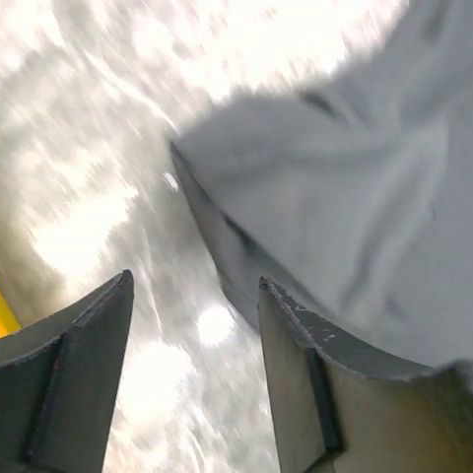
Operator: What side-to-side motion aligns the claw with the cloth located at (368, 189)?
Robot: Right: 4.7 in.
Operator: After going 2 in forward, am I still short of the cloth located at (368, 189)? (yes/no)
Robot: Yes.
